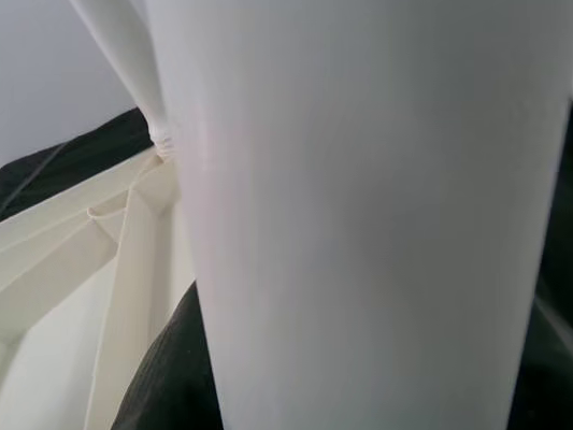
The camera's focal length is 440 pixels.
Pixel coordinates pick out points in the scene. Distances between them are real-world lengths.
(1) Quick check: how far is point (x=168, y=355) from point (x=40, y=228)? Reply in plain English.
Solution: About 31.9cm.
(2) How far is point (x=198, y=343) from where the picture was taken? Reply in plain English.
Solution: 6.5cm.
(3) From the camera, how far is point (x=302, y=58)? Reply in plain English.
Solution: Estimated at 4.3cm.
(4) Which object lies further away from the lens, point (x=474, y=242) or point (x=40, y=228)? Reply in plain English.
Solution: Point (x=40, y=228) sits farther back.
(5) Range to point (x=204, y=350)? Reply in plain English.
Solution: The depth is 6.4cm.
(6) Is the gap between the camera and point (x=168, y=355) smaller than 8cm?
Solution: yes
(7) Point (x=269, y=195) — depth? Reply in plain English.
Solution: That's 4.9cm.
